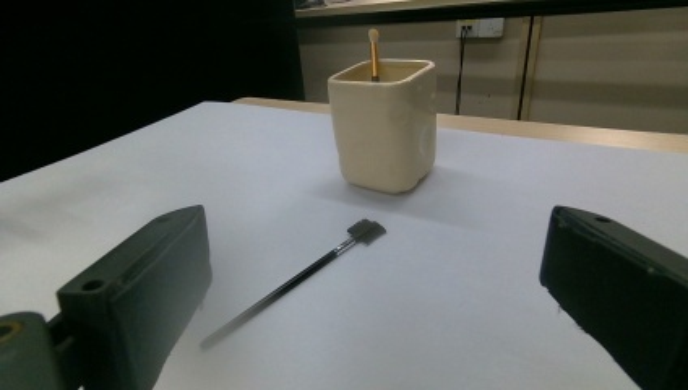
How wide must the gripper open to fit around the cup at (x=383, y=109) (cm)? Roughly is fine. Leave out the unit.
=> 10
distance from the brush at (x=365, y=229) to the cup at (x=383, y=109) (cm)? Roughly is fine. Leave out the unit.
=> 10
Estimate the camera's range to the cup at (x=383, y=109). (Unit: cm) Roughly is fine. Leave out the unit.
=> 29
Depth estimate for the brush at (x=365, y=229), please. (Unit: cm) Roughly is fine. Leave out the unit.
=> 30
